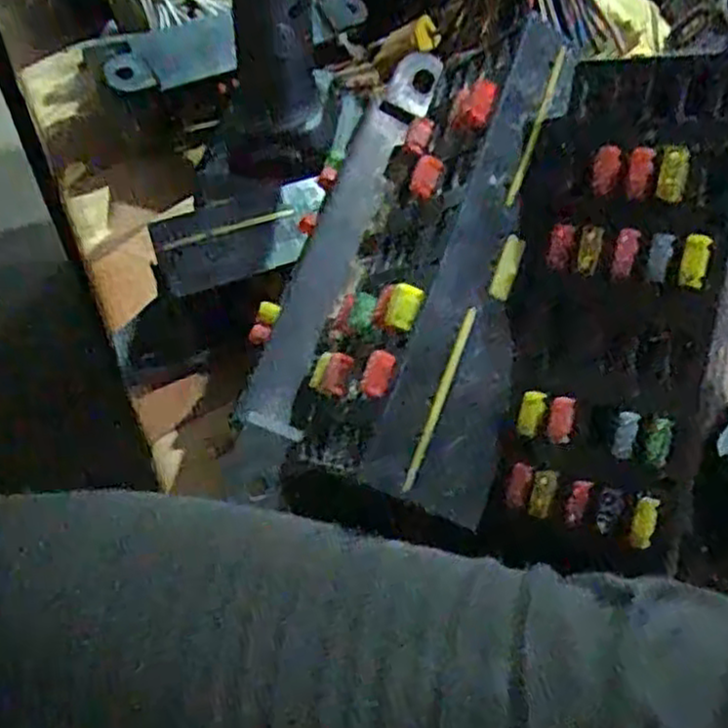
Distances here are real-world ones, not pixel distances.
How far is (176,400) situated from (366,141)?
0.416ft

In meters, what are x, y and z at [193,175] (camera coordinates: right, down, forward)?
(-0.112, -0.124, 0.494)

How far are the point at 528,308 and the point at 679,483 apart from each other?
56 millimetres

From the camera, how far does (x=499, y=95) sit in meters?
0.200

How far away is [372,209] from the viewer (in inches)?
9.36

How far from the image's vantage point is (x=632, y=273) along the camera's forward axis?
180 millimetres

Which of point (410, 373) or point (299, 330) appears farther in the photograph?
point (299, 330)

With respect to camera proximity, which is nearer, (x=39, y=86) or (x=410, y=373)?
(x=410, y=373)

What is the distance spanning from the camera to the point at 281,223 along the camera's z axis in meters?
0.277

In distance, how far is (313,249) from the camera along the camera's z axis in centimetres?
24.4

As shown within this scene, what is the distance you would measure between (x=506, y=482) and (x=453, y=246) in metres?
0.062

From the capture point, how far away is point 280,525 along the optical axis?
0.192 meters

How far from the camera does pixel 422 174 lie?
21.7 cm

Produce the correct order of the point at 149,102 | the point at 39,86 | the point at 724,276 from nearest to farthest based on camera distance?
1. the point at 724,276
2. the point at 149,102
3. the point at 39,86

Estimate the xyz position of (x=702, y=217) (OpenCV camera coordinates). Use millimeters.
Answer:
(76, -33, 170)

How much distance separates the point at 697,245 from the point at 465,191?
2.38 inches

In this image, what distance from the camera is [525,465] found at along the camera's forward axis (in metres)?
0.193

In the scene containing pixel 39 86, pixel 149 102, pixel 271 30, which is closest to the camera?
pixel 271 30

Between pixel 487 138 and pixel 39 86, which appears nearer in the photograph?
pixel 487 138

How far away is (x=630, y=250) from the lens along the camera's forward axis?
0.586 feet

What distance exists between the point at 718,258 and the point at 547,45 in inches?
3.14

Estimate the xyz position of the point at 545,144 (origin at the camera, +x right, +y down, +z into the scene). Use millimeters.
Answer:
(48, -59, 203)

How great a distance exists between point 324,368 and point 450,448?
0.151 feet
